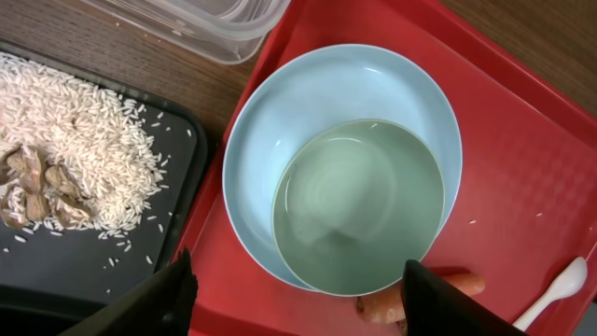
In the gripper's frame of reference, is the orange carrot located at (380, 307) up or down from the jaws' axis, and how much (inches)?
5in down
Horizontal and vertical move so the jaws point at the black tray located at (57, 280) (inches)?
7in left, 4in down
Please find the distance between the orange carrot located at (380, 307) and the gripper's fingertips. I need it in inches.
7in
